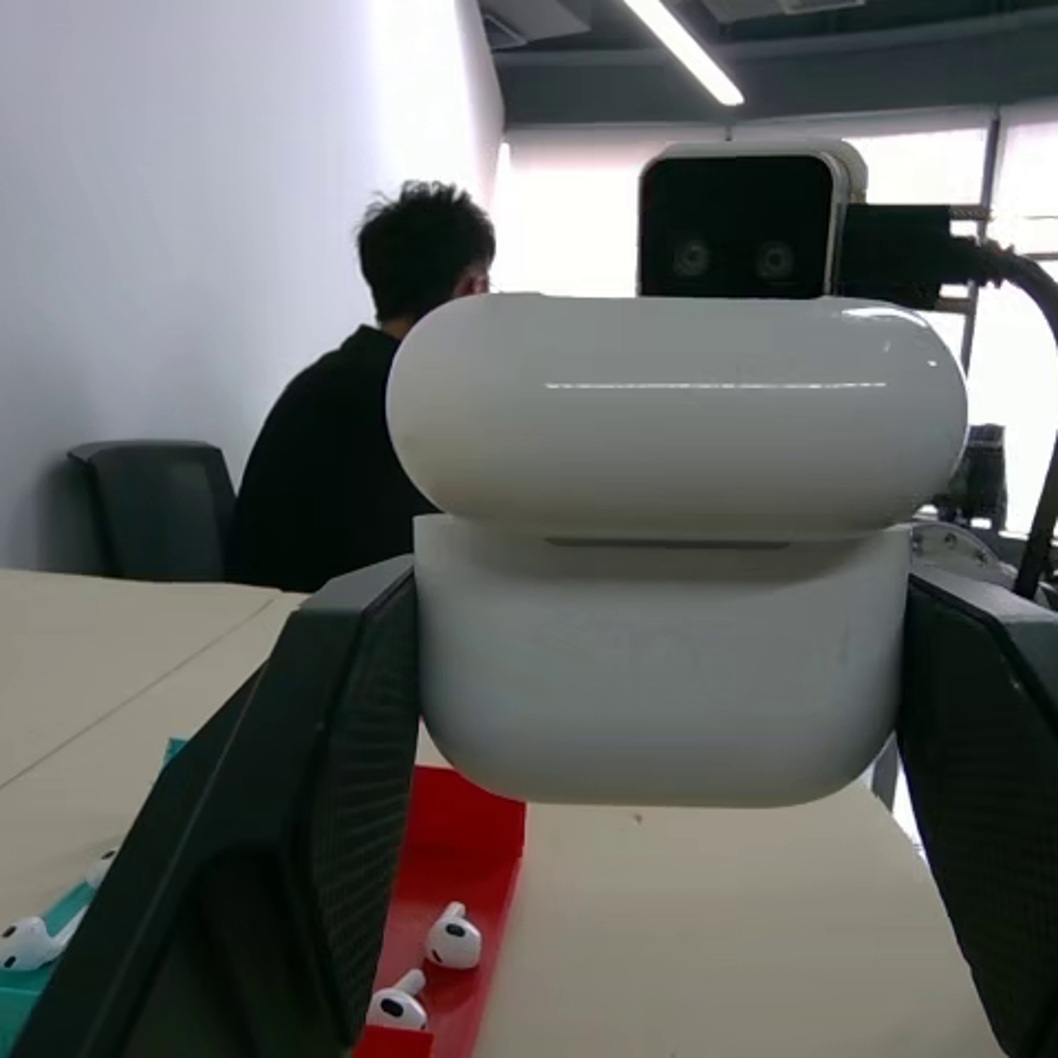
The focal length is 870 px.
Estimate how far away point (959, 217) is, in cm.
17.1
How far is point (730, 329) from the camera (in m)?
0.076
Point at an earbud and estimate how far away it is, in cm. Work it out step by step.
Position in the image: (455, 942)
Endpoints: (454, 902), (454, 968)
Apparent span = 968 − 902 = 66 px
Real span ≈ 2.4 cm
Depth = focal length × real span / apparent span = 870 × 2.4 / 66 = 31.6 cm
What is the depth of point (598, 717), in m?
0.085
